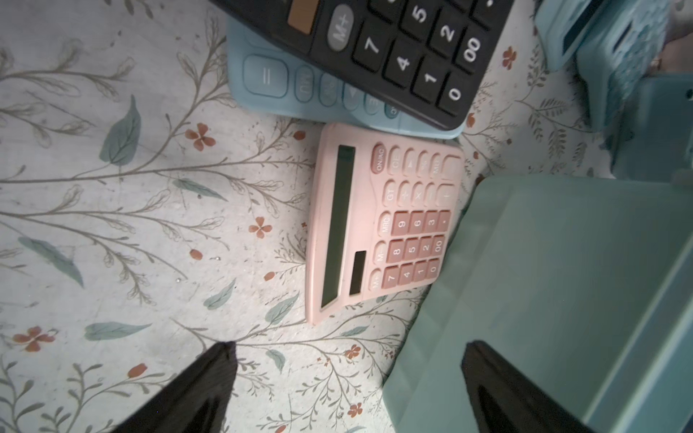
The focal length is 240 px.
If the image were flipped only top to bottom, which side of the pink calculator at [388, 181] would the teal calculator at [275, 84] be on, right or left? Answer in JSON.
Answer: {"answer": "left"}
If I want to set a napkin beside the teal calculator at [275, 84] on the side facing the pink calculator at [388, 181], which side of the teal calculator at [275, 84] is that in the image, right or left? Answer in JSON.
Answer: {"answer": "right"}
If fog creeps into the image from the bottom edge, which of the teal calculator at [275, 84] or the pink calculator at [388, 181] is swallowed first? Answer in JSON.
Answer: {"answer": "the pink calculator"}
